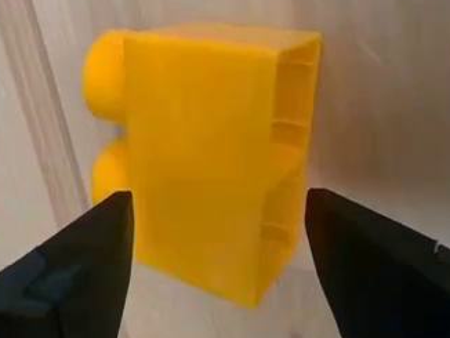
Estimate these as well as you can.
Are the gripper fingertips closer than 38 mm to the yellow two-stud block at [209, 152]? yes
